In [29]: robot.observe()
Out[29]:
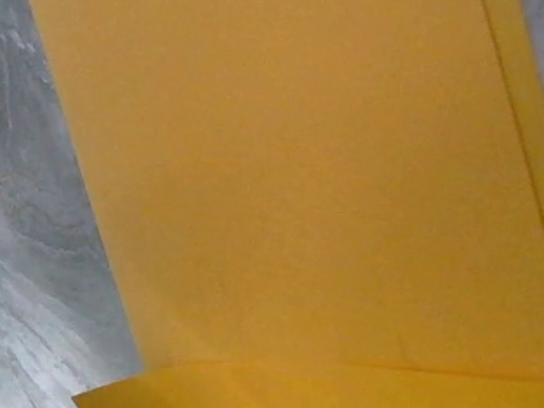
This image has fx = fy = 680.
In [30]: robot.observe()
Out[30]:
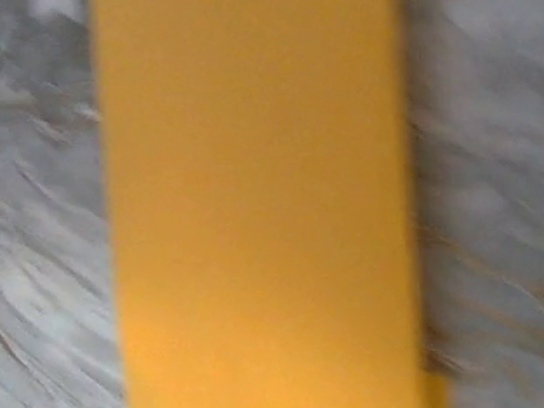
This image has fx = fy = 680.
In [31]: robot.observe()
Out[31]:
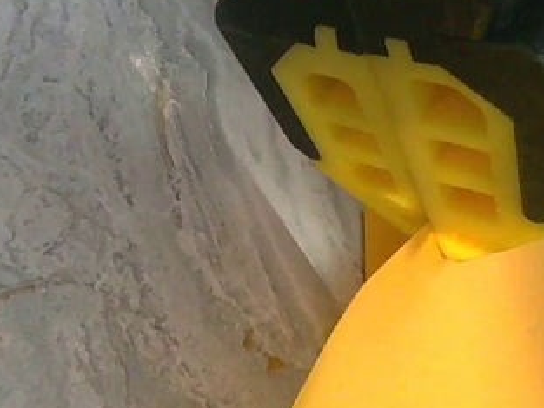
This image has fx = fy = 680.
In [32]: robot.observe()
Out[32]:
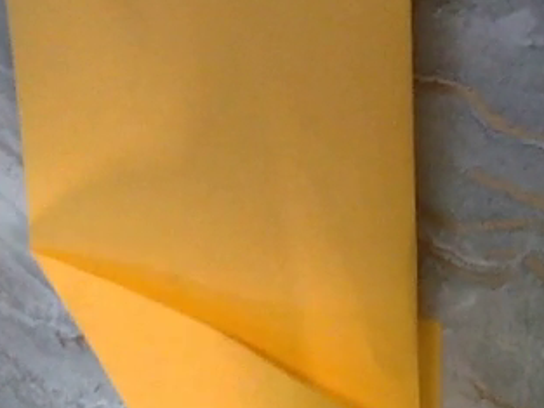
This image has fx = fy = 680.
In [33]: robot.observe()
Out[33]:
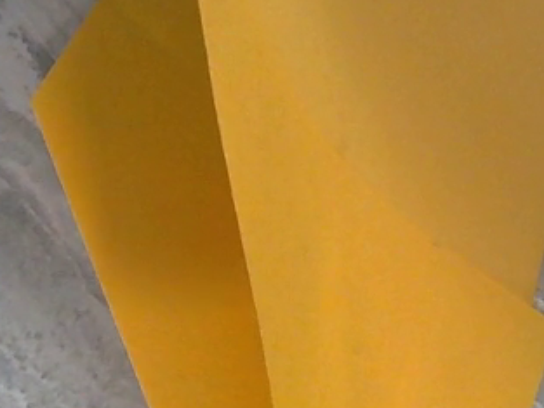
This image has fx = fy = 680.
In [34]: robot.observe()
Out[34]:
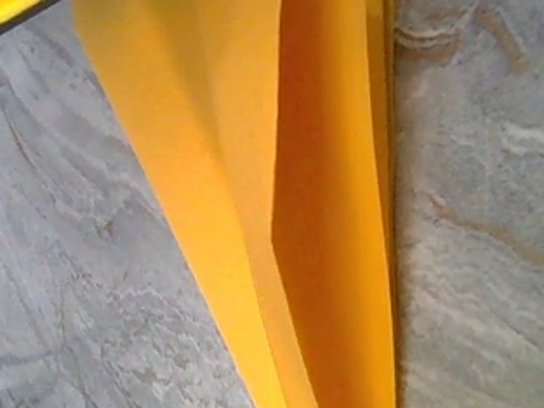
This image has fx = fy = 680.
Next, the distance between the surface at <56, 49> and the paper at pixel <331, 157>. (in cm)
~10.6 cm.

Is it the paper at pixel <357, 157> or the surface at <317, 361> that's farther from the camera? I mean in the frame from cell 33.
The paper at pixel <357, 157>.

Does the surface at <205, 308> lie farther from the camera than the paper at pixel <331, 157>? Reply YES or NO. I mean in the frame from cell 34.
YES.

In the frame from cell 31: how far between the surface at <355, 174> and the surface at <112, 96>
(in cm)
~6.5 cm.

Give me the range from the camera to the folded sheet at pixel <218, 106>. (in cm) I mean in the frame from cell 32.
~12.1 cm.

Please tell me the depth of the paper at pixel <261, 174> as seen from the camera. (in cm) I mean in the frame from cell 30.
~15.6 cm.

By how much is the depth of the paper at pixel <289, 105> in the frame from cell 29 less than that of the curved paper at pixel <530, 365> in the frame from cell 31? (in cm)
7.5 cm.

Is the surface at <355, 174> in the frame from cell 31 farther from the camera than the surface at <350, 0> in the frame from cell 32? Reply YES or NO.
YES.

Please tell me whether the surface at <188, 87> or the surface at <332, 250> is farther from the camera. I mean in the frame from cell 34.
The surface at <188, 87>.

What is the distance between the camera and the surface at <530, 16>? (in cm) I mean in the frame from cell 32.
~8.7 cm.

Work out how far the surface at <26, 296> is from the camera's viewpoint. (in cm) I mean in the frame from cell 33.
~11.3 cm.

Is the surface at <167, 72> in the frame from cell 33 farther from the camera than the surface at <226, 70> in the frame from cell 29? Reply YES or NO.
YES.

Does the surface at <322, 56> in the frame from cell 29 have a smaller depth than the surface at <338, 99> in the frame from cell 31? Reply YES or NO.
YES.

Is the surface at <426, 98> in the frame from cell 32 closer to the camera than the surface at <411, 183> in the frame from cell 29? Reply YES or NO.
NO.

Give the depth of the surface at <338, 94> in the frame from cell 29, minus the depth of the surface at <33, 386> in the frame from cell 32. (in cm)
-10.6 cm.

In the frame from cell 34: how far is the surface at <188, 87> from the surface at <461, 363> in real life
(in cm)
~6.5 cm.

